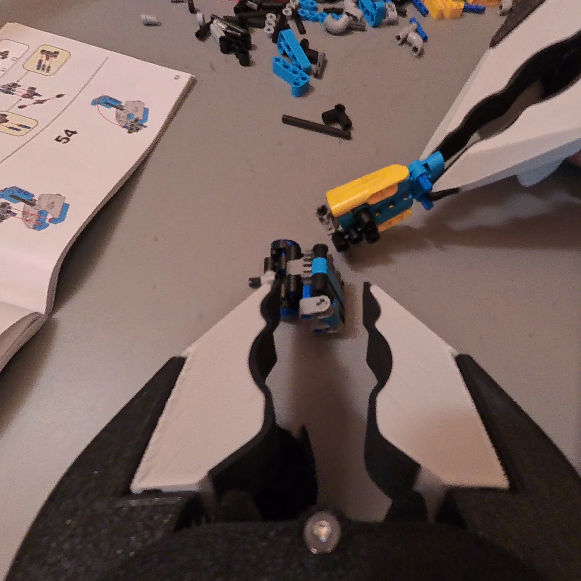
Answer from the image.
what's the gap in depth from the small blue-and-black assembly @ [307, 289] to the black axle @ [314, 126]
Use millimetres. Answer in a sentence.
Relative to the camera, the black axle @ [314, 126] is deeper than the small blue-and-black assembly @ [307, 289] by 74 millimetres.
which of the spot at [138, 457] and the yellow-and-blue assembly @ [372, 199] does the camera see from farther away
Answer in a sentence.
For the spot at [138, 457] versus the yellow-and-blue assembly @ [372, 199], the deeper object is the yellow-and-blue assembly @ [372, 199].
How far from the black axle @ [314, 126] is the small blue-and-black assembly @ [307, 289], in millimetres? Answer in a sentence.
The direct distance between the small blue-and-black assembly @ [307, 289] and the black axle @ [314, 126] works out to 131 millimetres.
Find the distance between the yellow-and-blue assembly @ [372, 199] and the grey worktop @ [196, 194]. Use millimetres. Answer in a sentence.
Taking depth into account, the yellow-and-blue assembly @ [372, 199] and the grey worktop @ [196, 194] are 107 millimetres apart.
